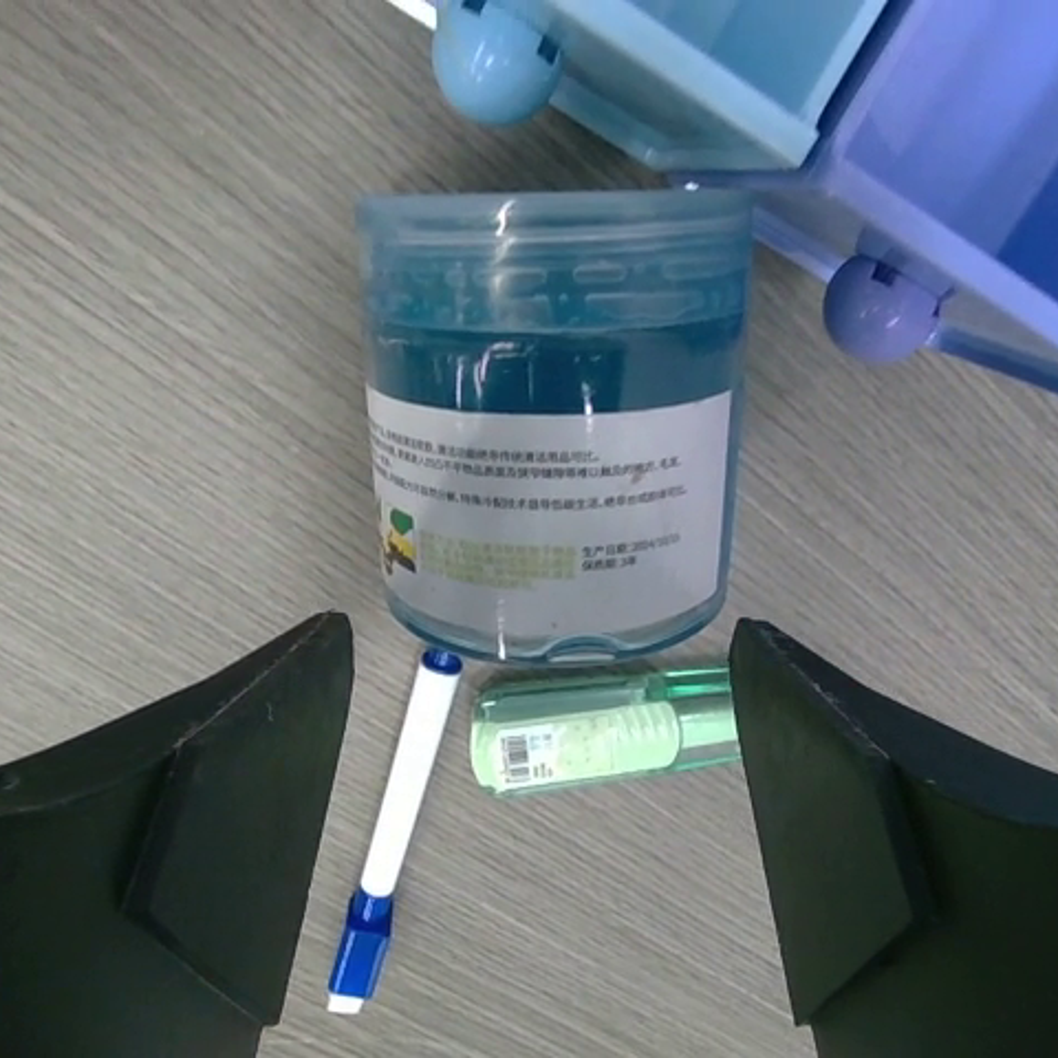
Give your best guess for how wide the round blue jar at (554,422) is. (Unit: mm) 58 mm
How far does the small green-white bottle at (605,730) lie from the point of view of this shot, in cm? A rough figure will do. 20 cm
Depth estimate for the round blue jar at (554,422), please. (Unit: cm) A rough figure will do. 12 cm
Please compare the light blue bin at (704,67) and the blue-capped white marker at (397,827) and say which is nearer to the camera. The light blue bin
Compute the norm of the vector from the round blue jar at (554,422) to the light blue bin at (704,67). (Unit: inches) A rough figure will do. 2 in
